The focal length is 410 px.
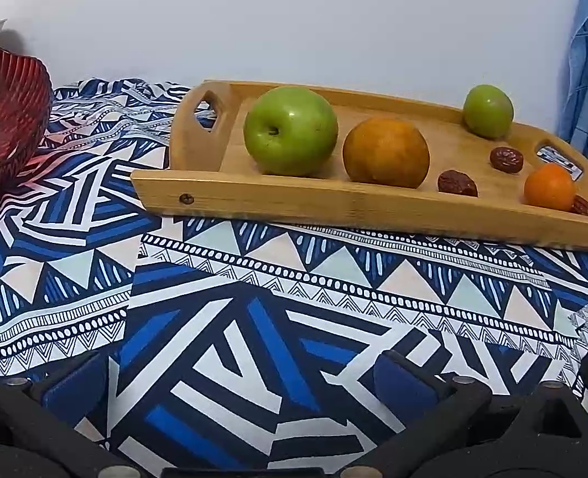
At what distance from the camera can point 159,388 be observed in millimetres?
141

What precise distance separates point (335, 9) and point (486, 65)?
263 mm

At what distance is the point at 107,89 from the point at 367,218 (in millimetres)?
496

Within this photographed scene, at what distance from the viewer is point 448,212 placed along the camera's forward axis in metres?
0.224

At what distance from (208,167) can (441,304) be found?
0.160 meters

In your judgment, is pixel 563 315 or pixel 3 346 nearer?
pixel 3 346

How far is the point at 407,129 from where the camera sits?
0.222 m

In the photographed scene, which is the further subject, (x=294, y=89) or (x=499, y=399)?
(x=294, y=89)

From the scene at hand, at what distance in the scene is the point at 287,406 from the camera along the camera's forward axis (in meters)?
0.141

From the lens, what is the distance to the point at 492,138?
16.15 inches

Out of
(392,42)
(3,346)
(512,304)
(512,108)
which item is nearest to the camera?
(3,346)

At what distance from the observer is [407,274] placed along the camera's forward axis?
20.6cm

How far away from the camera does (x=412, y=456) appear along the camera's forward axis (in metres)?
0.066

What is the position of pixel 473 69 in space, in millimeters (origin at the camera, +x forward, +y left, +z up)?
(588, -299, 274)

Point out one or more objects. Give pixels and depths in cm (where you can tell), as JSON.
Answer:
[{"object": "red glass bowl", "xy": [18, 91]}, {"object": "big green apple", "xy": [290, 130], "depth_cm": 22.8}]

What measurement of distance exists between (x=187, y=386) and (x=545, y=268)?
220mm

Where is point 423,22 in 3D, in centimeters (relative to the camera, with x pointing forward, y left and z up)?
(54.5, -20.4, 32.6)

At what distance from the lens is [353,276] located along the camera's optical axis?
201mm
